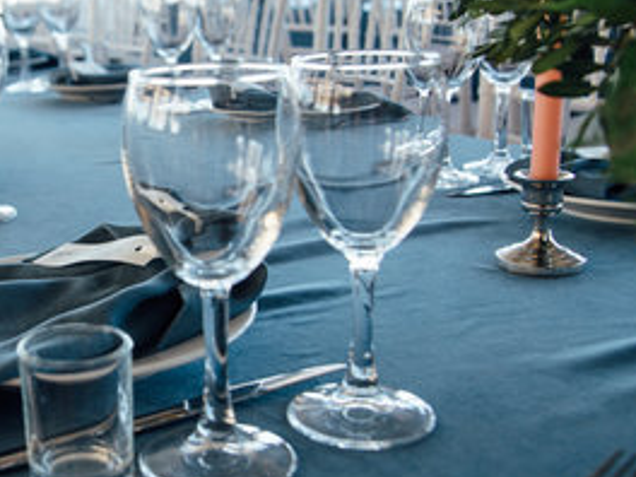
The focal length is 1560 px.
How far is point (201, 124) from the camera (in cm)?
63.5
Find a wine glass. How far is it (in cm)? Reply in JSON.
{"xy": [213, 242], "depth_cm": 64.9}
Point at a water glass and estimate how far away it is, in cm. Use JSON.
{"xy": [78, 417], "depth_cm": 64.0}
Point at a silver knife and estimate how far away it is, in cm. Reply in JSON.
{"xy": [157, 417], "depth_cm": 70.6}
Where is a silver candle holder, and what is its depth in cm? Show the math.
Location: (540, 237)
Opposite edges: (523, 165), (540, 275)
Span in the image = sqrt((540 - 523)**2 + (275 - 165)**2) = 111 px
True span ~ 6.5 cm
Depth = focal length * true span / span in the image = 1560 * 6.5 / 111 = 91.4 cm
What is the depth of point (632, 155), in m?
0.524
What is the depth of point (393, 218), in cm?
67.1
